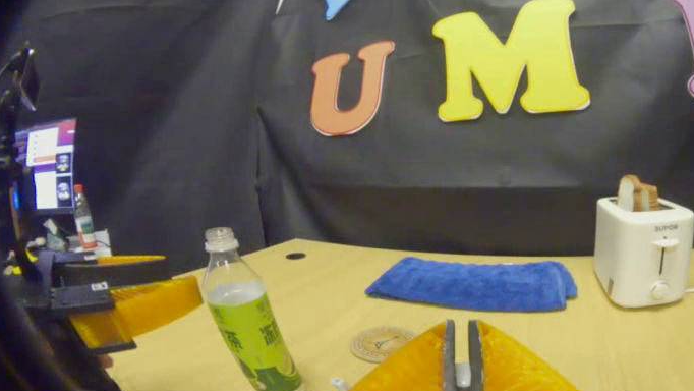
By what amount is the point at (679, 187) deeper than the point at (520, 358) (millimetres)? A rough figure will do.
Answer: I'd say 280mm.
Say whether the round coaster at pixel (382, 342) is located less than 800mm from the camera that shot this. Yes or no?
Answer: yes
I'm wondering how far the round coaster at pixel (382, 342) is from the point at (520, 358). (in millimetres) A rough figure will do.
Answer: Roughly 351mm.
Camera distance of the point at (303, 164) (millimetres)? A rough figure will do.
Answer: Around 1041mm.
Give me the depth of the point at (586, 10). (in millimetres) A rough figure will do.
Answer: Roughly 443mm from the viewpoint.
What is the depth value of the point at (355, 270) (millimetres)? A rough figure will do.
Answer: The camera is 722mm from the point at (355, 270).
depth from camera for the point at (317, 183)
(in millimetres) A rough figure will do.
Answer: 1005mm, roughly.
